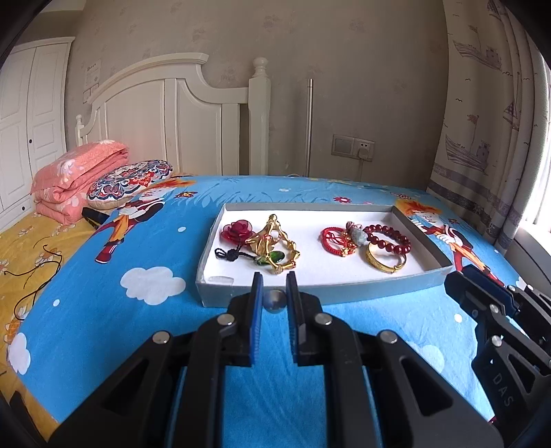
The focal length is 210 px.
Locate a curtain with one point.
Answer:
[492,120]

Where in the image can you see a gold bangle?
(384, 261)

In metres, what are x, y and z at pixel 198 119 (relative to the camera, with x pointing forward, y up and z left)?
(0.812, 0.474, 0.339)

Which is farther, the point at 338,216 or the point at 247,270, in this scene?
the point at 338,216

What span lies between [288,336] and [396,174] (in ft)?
2.82

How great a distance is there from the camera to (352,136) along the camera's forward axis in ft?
2.50

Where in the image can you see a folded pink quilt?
[75, 175]

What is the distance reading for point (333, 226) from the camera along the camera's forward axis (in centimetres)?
31.7

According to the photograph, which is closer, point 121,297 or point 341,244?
point 121,297

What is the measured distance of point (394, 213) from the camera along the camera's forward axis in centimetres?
33.1

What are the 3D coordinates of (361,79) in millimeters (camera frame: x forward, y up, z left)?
(639, 581, -340)

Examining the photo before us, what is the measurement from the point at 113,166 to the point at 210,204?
36.11 inches

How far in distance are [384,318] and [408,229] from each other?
0.18m

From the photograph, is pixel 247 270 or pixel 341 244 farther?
pixel 341 244

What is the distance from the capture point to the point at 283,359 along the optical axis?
0.14 m

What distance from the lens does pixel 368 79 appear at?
0.63m

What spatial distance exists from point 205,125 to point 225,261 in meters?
0.79

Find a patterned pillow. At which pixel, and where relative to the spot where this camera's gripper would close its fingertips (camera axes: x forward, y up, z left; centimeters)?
(128,179), offset (45.2, 19.5, 49.2)

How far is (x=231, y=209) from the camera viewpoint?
318mm

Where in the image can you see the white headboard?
[179,114]

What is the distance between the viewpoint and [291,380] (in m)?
0.13

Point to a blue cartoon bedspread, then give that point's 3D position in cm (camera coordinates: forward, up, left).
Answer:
(137, 241), at (27.4, -2.2, 20.8)

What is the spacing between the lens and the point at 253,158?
0.83 metres
